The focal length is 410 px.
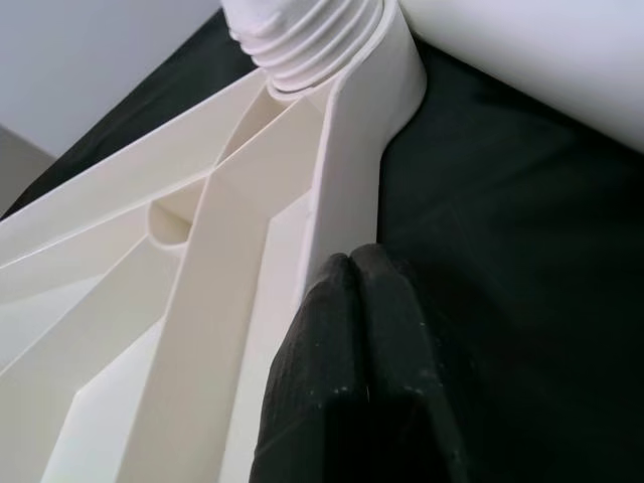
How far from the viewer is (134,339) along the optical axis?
0.203 m

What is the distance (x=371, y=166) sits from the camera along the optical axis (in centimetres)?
14.1

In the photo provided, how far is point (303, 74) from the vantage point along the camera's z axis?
0.140 m

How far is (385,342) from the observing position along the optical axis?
0.200 ft

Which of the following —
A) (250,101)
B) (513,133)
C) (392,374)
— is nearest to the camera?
(392,374)

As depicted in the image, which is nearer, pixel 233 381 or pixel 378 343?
pixel 378 343

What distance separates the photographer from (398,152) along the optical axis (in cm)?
15.5

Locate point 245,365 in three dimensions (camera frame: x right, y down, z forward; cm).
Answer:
(-2.9, 4.7, 14.9)

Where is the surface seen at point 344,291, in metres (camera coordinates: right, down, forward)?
(0.004, 0.010, 0.071)

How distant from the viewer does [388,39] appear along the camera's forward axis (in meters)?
0.138

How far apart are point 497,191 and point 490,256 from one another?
0.022 m

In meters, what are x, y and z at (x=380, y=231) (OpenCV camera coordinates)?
(0.019, -0.001, 0.137)

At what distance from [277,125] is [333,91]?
1.29 inches

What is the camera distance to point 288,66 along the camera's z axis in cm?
14.0

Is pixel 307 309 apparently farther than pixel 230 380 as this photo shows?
No

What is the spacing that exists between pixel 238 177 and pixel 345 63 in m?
0.063

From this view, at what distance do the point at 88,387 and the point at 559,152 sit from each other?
232mm

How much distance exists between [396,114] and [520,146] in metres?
0.046

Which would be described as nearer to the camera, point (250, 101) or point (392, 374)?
point (392, 374)

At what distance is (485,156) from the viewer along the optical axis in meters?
0.131

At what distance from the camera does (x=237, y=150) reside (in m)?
0.161

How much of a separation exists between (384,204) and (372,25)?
2.37 inches

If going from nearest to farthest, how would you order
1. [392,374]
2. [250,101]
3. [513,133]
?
[392,374] → [513,133] → [250,101]
